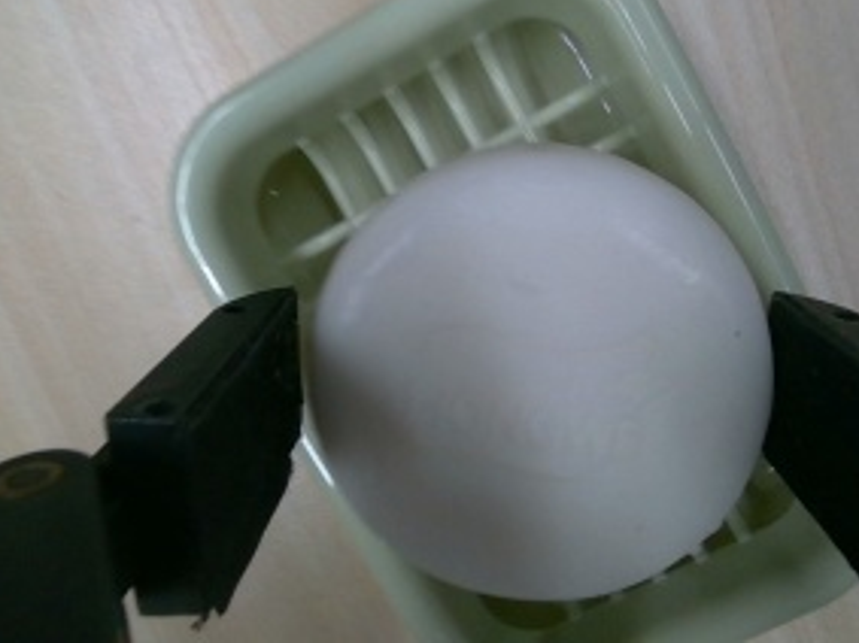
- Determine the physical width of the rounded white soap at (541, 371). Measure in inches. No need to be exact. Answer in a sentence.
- Side to side, the width of the rounded white soap at (541, 371) is about 2 in.
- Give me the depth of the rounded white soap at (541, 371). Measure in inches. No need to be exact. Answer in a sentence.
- The camera sees the rounded white soap at (541, 371) at a depth of 3 in.
